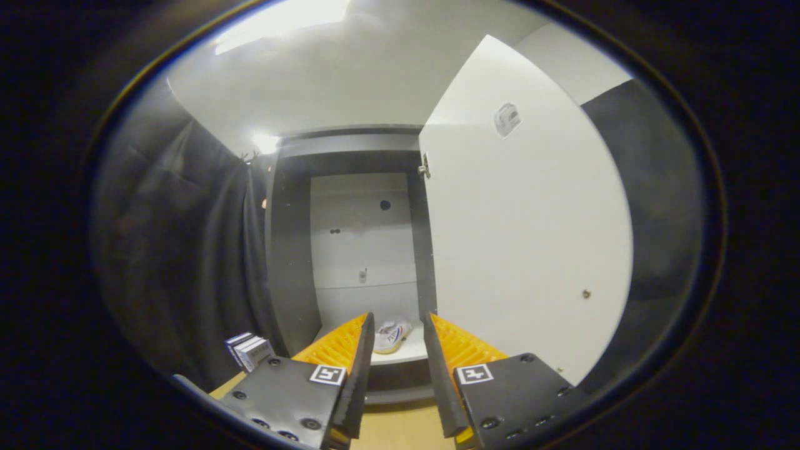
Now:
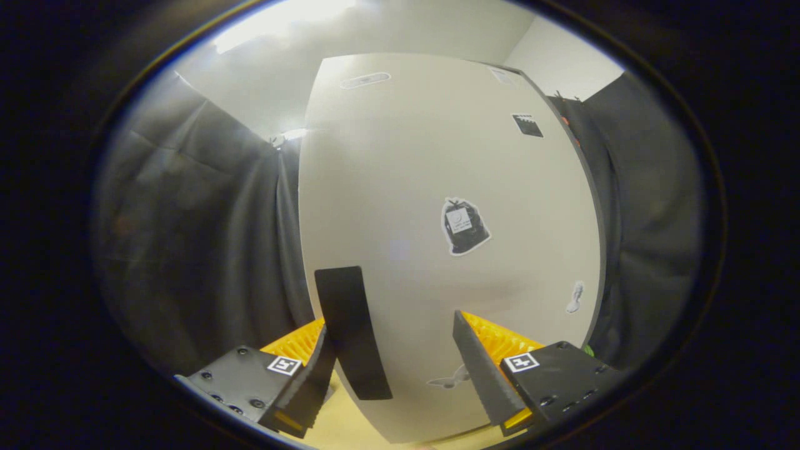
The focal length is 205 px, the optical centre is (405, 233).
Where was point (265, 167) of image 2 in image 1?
[236, 181]
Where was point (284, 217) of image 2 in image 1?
[249, 227]
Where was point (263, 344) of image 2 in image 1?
[230, 334]
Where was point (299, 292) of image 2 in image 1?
[260, 292]
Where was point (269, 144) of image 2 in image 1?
[241, 159]
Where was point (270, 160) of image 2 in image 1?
[240, 174]
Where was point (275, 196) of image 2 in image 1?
[242, 208]
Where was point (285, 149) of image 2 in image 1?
[254, 163]
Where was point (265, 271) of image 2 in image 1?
[232, 273]
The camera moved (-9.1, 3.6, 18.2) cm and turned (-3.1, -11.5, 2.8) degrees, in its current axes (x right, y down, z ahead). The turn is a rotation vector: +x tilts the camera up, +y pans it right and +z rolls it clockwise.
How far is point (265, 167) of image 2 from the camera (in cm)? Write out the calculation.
In image 1: (236, 181)
Lens distortion: too large to triangulate
Depth by eye ≈ 78.9 cm
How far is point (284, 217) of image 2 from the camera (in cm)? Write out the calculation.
In image 1: (249, 227)
Lens distortion: too large to triangulate
Depth by eye ≈ 80.9 cm
